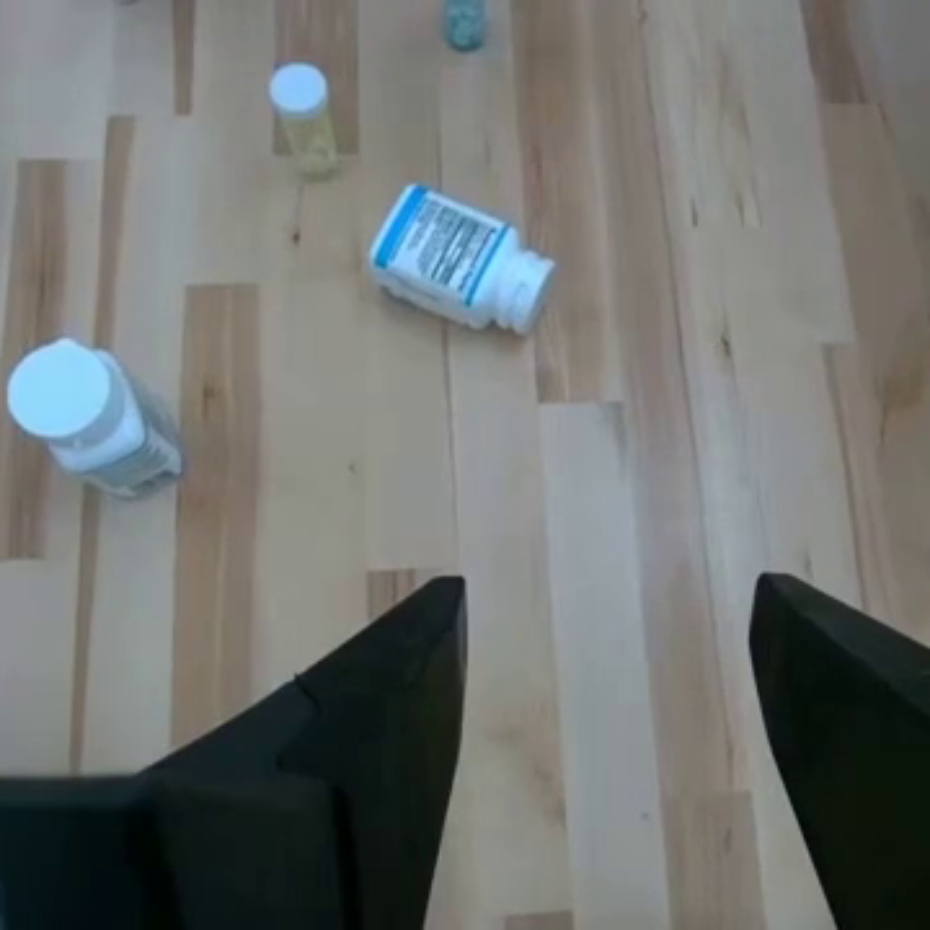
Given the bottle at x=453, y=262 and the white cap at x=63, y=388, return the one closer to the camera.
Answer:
Of the bottle at x=453, y=262 and the white cap at x=63, y=388, the lower depth value goes to the white cap.
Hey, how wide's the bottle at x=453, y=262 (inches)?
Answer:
The breadth of the bottle at x=453, y=262 is about 2.1 in.
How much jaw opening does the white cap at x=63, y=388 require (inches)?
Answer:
A gripper closing on the white cap at x=63, y=388 needs an opening of about 1.6 in.
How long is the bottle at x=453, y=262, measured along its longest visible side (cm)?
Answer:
End to end, the bottle at x=453, y=262 spans about 8.5 cm.
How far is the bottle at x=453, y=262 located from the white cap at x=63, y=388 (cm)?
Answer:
The real-world distance between the bottle at x=453, y=262 and the white cap at x=63, y=388 is approximately 17.7 cm.
